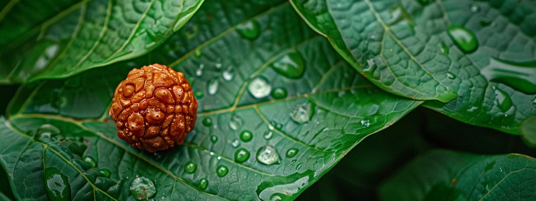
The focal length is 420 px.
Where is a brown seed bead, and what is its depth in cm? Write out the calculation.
Position in the image: (153, 108)
Opposite edges: (132, 146), (176, 71)
Apparent size = √((176 − 132)² + (146 − 71)²) = 87 px
Physical size ≈ 1.8 cm
Distance = focal length × physical size ÷ apparent size = 420 × 1.8 ÷ 87 = 8.7 cm
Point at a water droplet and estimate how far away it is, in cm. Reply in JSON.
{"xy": [290, 65], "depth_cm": 10.2}
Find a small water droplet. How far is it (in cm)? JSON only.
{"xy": [463, 38], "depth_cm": 9.4}
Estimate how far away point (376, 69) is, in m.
0.097
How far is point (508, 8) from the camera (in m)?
0.092
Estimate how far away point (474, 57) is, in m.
0.094
